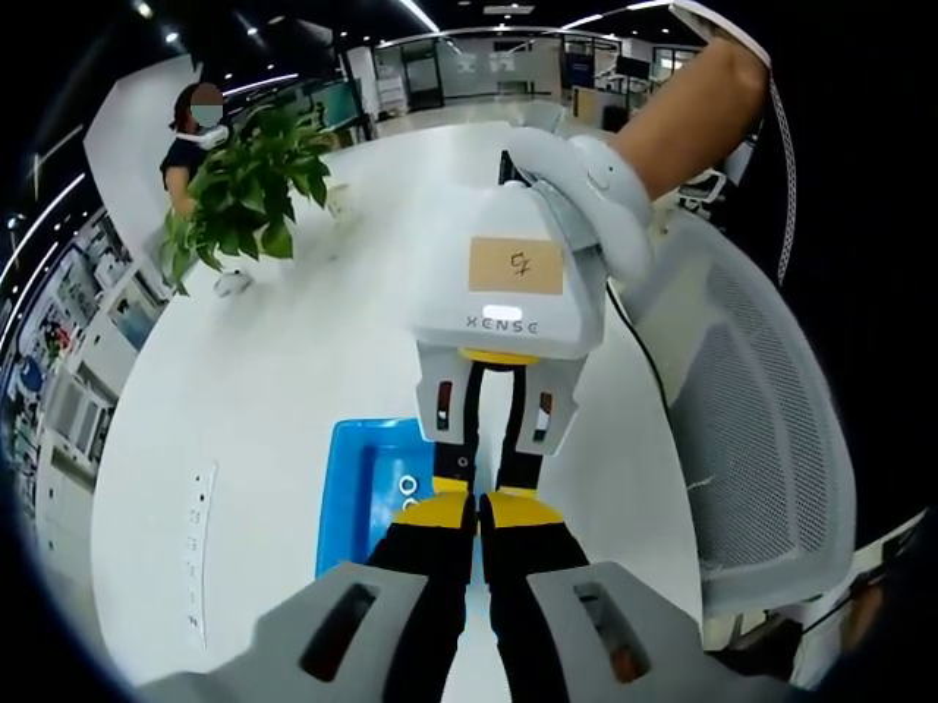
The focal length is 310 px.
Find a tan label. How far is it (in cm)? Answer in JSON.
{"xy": [503, 264], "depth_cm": 8.2}
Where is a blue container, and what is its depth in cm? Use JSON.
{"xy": [373, 453], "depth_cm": 30.0}
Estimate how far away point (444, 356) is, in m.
0.154
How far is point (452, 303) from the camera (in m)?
0.084
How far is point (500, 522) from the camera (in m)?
0.081
